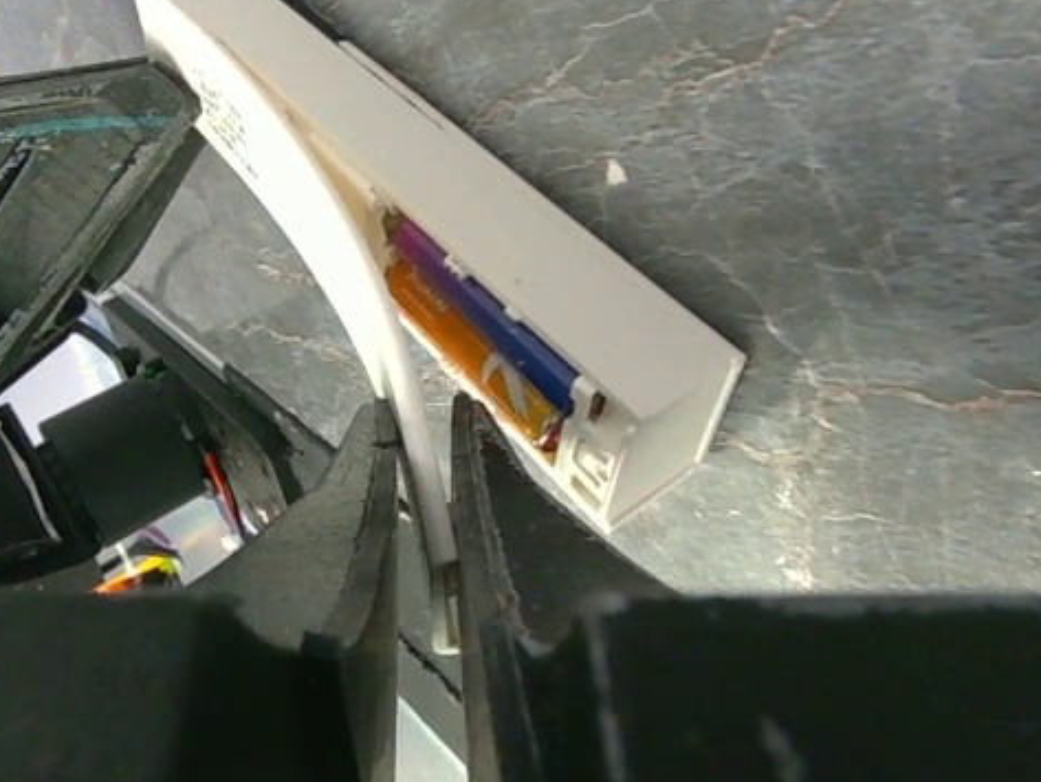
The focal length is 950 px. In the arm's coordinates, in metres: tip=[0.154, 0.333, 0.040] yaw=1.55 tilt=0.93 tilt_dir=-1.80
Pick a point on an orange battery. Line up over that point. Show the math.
Orange battery: pixel (500, 386)
Spot straight below the gripper: (592, 329)
Offset right in the picture: about 0.005 m, after correcting for the viewing angle (in raw pixels, the point is left of the landing spot)
Offset up in the picture: about 0.005 m, after correcting for the viewing angle (in raw pixels, the point is below the landing spot)
Picture right, in the arm's axes = (cos(yaw), sin(yaw)) = (cos(1.55), sin(1.55)) = (0.021, 1.000)
Picture up, in the arm's axes = (-sin(yaw), cos(yaw)) = (-1.000, 0.021)
Move = offset right * picture right + offset up * picture up = 0.005 * (0.021, 1.000) + 0.005 * (-1.000, 0.021) = (-0.005, 0.005) m
Goal = tip + move = (0.154, 0.333) + (-0.005, 0.005) = (0.149, 0.338) m
Length of the move = sqrt((-0.005)^2 + 0.005^2) = 0.007 m
Already lined up (within 0.02 m)? 0.007 < 0.02, so yes
